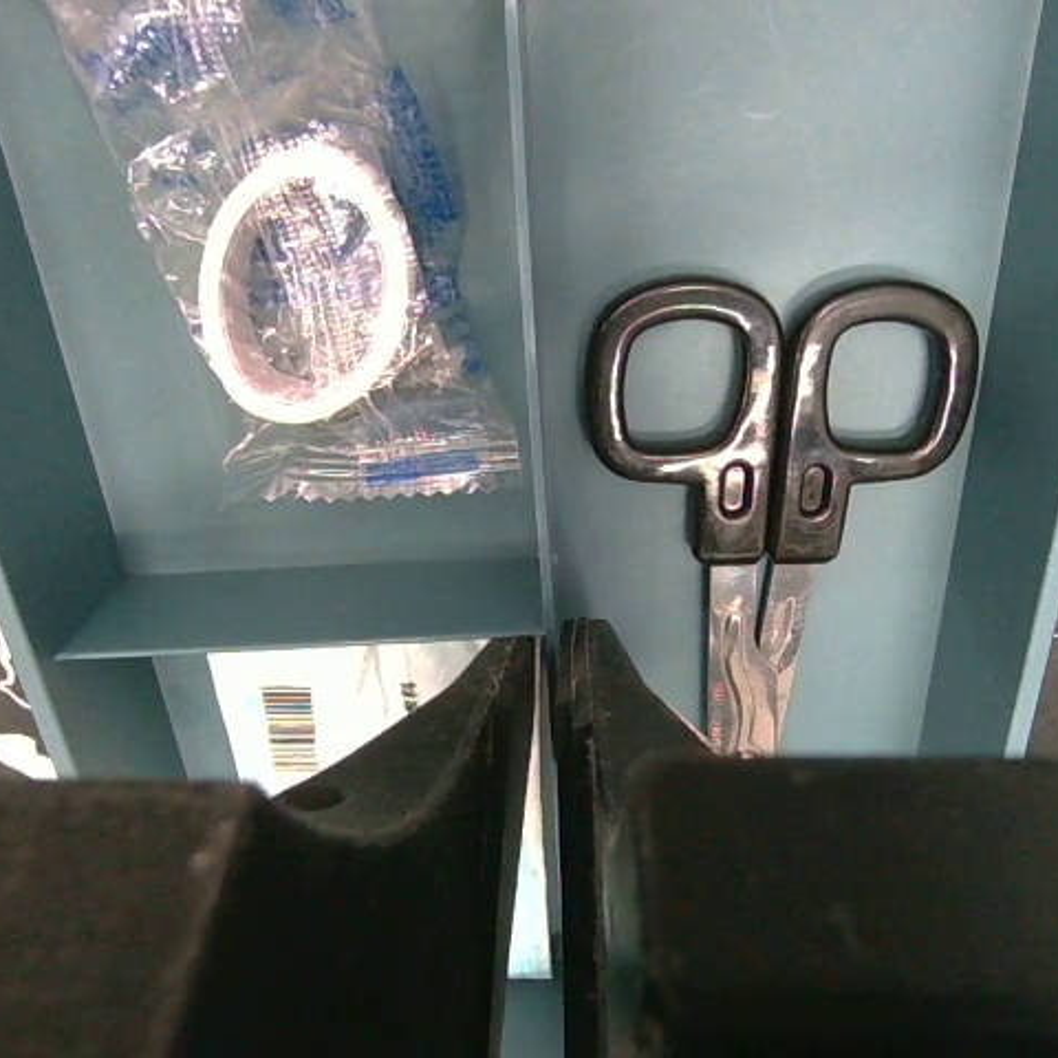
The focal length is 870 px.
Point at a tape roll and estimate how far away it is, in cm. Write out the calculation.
Position in the image: (355, 329)
Edge pixels: (307, 144), (307, 422)
Apparent size = 422 - 144 = 278 px
Physical size ≈ 3.8 cm
Depth = focal length * physical size / apparent size = 870 * 3.8 / 278 = 11.9 cm
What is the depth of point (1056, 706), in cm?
17.5
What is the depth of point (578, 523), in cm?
15.0
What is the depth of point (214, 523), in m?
0.146
